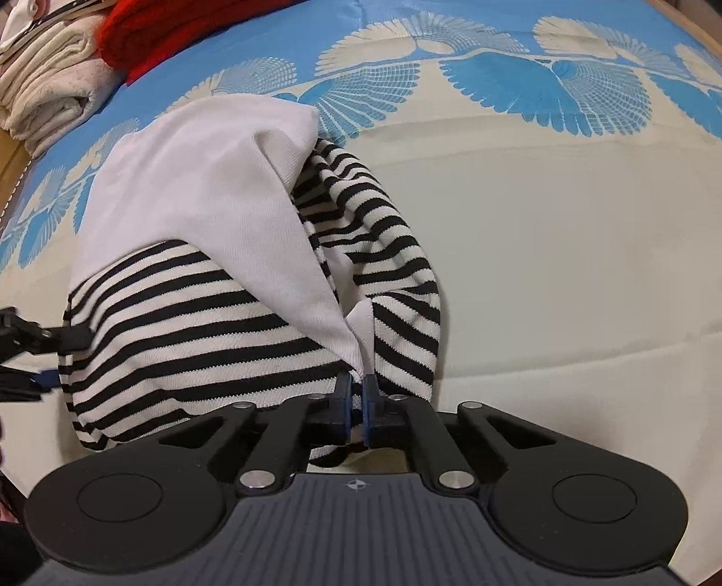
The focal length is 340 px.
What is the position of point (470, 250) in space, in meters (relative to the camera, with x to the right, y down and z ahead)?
(0.075, -0.040, 0.215)

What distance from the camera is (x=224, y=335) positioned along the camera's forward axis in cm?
17.5

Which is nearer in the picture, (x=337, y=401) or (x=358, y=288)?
(x=337, y=401)

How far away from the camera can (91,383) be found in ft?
0.634

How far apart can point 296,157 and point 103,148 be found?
0.577m

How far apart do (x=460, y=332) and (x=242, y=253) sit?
0.451 ft

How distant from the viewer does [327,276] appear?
19.1 centimetres

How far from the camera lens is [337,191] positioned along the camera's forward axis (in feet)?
0.751

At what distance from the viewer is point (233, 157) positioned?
0.651 feet

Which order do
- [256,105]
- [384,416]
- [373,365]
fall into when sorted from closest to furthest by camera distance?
[384,416] < [373,365] < [256,105]

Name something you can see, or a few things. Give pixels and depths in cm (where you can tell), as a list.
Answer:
- red knit (180,27)
- bedsheet (563,247): 20.0 cm

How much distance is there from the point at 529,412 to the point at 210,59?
746mm

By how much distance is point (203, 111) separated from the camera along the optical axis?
0.766 feet

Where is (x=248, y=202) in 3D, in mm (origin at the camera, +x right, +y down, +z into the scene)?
(-67, -66, 189)

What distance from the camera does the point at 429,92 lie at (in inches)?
11.13

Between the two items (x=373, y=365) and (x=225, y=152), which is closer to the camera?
(x=373, y=365)

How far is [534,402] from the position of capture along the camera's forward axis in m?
0.172

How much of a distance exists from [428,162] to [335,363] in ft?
0.591
